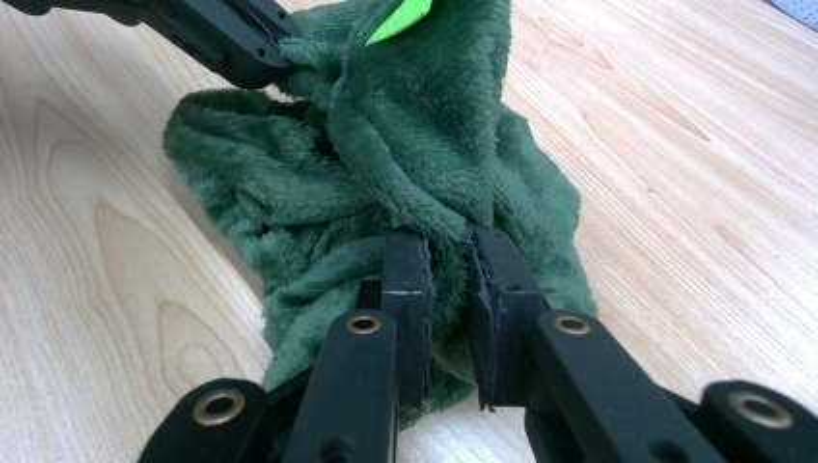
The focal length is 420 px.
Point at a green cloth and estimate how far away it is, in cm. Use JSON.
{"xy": [396, 147], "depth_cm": 9.9}
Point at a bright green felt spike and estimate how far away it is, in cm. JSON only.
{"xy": [404, 20], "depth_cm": 10.3}
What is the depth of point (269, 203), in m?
0.149
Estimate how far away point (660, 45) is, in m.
0.286
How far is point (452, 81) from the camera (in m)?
0.099
